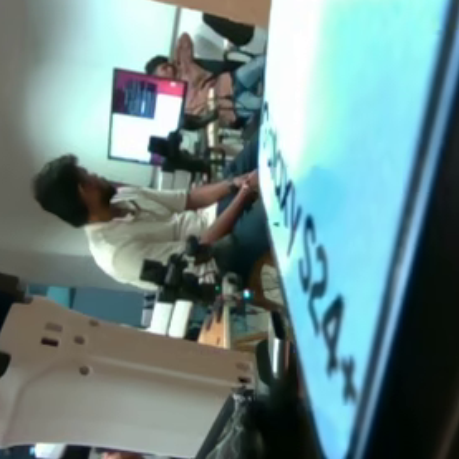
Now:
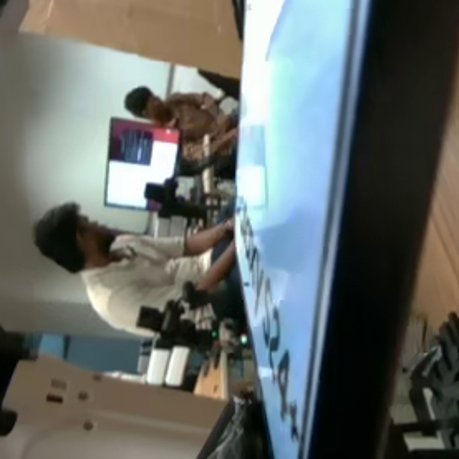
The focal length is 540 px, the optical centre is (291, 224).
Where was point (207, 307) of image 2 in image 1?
[211, 262]
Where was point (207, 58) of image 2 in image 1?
[213, 3]
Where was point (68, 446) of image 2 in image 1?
[64, 394]
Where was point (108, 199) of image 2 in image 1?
[112, 152]
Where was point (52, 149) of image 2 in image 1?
[54, 101]
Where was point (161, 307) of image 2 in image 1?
[164, 260]
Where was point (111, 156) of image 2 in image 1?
[115, 108]
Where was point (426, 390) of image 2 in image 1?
hidden
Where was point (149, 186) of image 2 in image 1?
[153, 139]
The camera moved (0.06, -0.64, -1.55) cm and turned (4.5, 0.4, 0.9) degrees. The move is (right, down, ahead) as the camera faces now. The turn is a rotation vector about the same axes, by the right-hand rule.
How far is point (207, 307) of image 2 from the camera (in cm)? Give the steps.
Same point in image 1: (211, 262)
Lens distortion: small
Without the rotation = (211, 262) rotated by (-4.5, -0.4, -0.9) degrees = (207, 306)
Parallax in y = 306 − 307 = -1 px, too small to triangulate
Depth by eye ≈ 190.5 cm
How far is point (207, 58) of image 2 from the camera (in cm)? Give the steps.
Same point in image 1: (213, 3)
Lens distortion: small
Without the rotation = (213, 3) rotated by (-4.5, -0.4, -0.9) degrees = (208, 52)
Parallax in y = 52 − 58 = -6 px, too small to triangulate
Depth by eye ≈ 71.2 cm
